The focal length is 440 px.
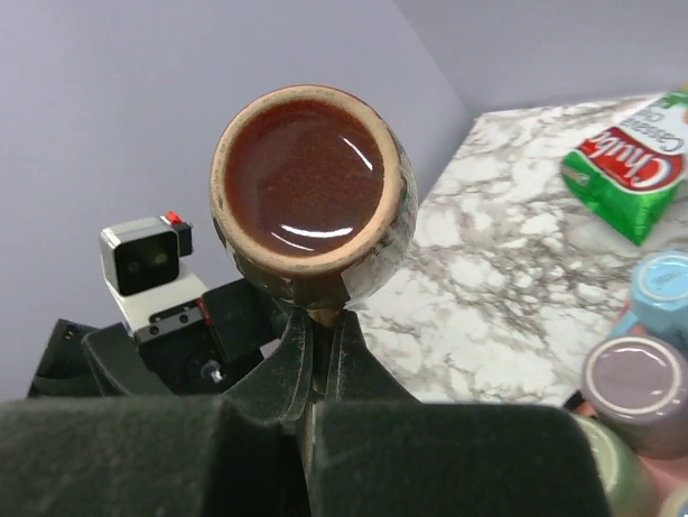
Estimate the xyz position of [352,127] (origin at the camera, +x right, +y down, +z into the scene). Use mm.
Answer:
(2, -30, 102)

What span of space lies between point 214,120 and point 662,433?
658 millimetres

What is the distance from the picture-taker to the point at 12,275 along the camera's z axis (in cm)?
56.7

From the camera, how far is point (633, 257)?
51.9cm

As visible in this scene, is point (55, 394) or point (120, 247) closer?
point (120, 247)

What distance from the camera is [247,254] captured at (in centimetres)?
9.8

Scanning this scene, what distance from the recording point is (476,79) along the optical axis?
2.787ft

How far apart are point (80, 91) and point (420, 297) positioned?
1.853 feet

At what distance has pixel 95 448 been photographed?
32 millimetres

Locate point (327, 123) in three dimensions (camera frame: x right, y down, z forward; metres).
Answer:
(-0.004, -0.032, 0.104)

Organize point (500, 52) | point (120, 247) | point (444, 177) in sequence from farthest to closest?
point (444, 177), point (500, 52), point (120, 247)

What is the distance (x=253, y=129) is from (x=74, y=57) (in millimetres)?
606

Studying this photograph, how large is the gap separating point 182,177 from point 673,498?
655mm

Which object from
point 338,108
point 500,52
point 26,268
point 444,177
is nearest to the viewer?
point 338,108

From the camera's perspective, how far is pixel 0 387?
0.581 metres

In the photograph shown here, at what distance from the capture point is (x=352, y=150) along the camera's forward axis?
0.103 metres

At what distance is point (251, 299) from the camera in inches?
11.60

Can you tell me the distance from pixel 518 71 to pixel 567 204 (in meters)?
0.288

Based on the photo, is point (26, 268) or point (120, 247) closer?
point (120, 247)

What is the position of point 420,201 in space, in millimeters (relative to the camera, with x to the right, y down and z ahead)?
(153, -114, 881)

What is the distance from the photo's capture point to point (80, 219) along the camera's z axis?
0.595m

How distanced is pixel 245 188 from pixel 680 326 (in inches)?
16.02

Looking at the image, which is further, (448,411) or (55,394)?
(55,394)
